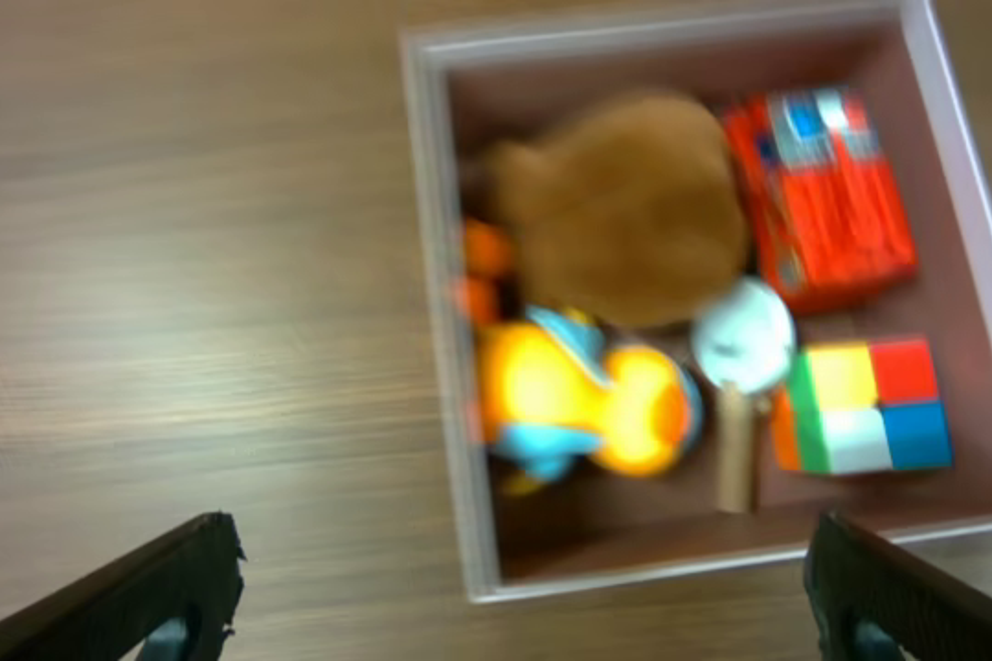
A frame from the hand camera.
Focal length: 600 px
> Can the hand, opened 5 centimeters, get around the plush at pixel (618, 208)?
no
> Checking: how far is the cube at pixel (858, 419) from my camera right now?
roughly 22.9 centimeters
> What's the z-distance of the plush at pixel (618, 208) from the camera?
roughly 21.7 centimeters
